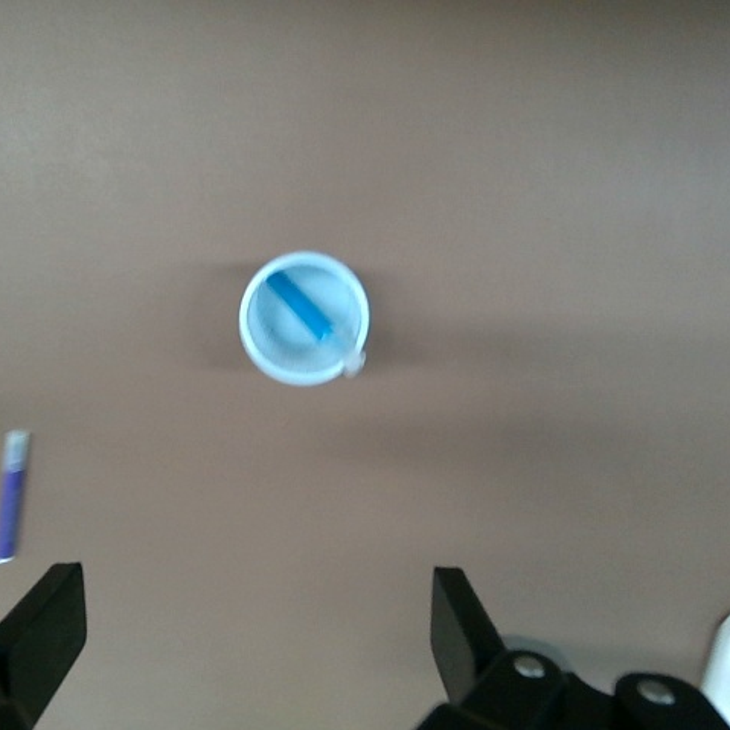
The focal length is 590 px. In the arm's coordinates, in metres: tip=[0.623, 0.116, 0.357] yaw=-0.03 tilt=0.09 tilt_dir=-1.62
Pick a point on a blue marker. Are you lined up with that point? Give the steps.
Blue marker: pixel (17, 441)
Where the gripper would land: (285, 376)
Error right in the image ≈ -0.246 m
Error up in the image ≈ -0.080 m
Image right, in the arm's axes = (cos(yaw), sin(yaw)) = (cos(-0.03), sin(-0.03)) = (1.000, -0.030)
Image up, in the arm's axes = (-sin(yaw), cos(yaw)) = (0.030, 1.000)
Move = error right × image right + error up × image up = -0.246 × (1.000, -0.030) + (-0.080) × (0.030, 1.000) = (-0.248, -0.073) m
New position = tip + move = (0.623, 0.116) + (-0.248, -0.073) = (0.375, 0.043) m
Distance to move = √((-0.248)² + (-0.073)²) = 0.259 m
Lined up (within 0.02 m)? 0.259 ≥ 0.02, so no
